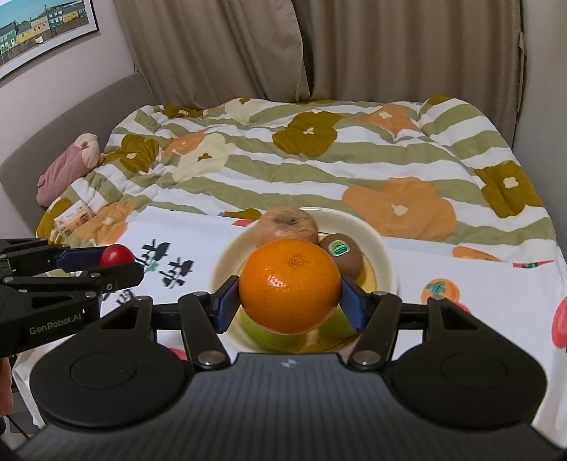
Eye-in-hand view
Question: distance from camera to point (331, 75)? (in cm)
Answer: About 111.1 centimeters.

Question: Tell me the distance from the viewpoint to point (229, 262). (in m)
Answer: It's roughly 0.311 meters from the lens.

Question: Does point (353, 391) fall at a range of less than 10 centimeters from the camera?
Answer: yes

